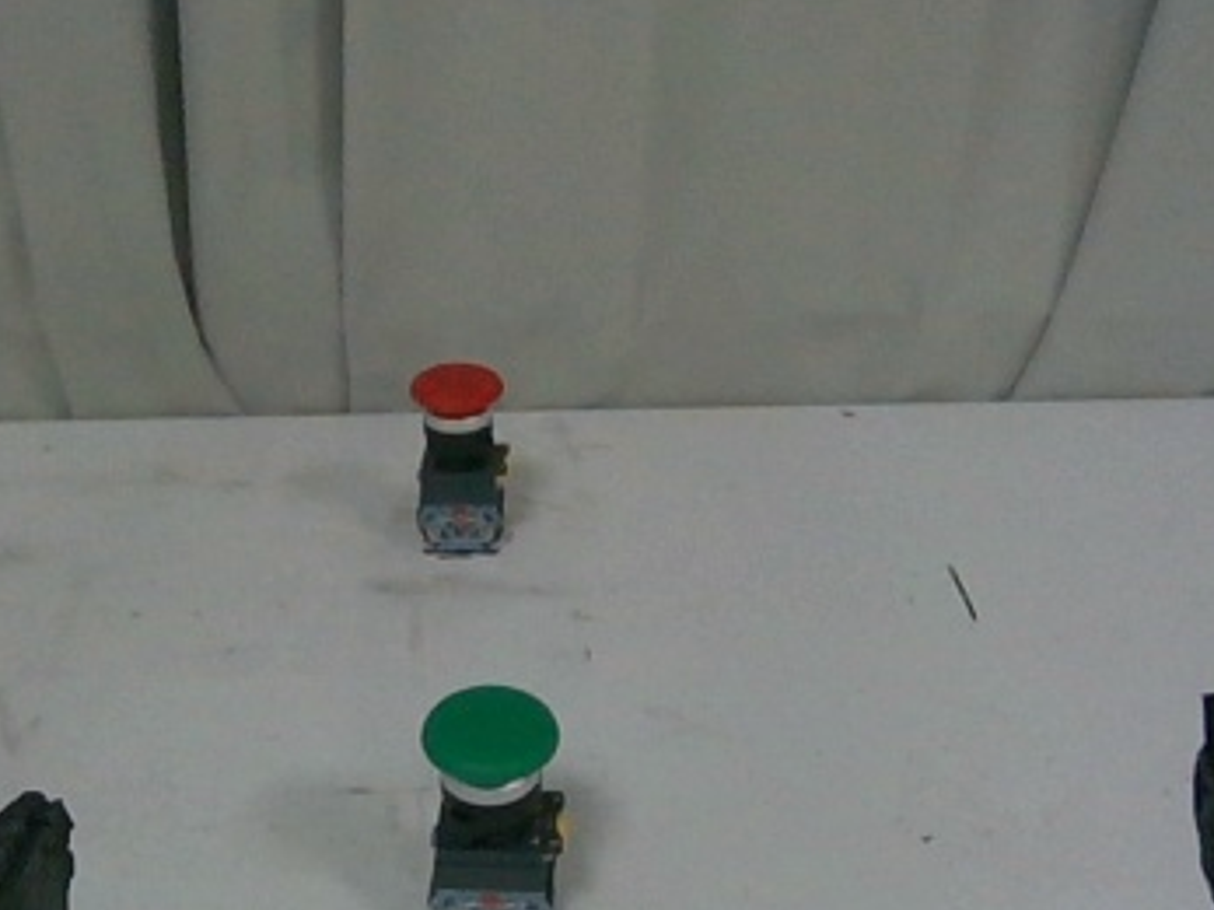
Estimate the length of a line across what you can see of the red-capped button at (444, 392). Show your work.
Actual size ~ 3.7 cm
Edges: (411, 392), (502, 392)
Size in pixels = 502 - 411 = 91 px
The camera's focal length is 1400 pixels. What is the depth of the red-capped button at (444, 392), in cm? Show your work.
Depth = focal length * actual size / size in pixels = 1400 * 3.7 / 91 = 56.9 cm
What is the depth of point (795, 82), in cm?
59.8
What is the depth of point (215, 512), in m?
0.634
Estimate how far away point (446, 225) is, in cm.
63.9
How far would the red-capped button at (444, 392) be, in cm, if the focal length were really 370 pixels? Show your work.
Depth = focal length * actual size / size in pixels = 370 * 3.7 / 91 = 15.0 cm
